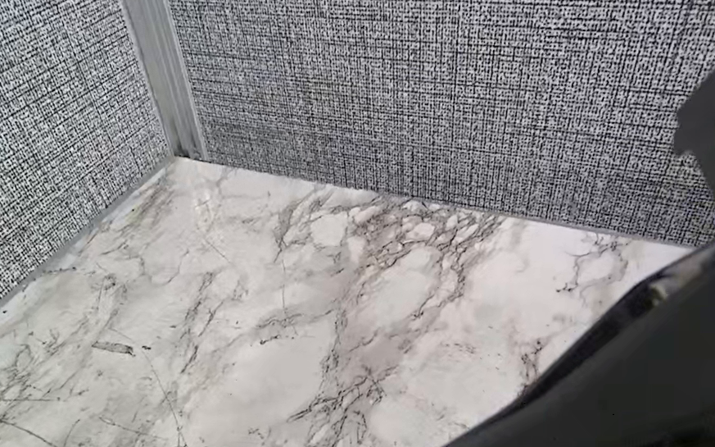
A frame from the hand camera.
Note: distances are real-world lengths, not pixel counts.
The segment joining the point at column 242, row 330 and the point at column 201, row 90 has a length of thirty-nine centimetres.
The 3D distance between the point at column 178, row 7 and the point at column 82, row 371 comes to forty-four centimetres.
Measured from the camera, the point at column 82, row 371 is forty-five centimetres away.
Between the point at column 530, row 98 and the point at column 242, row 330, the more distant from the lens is the point at column 530, row 98.
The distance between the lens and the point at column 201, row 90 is seventy-six centimetres.
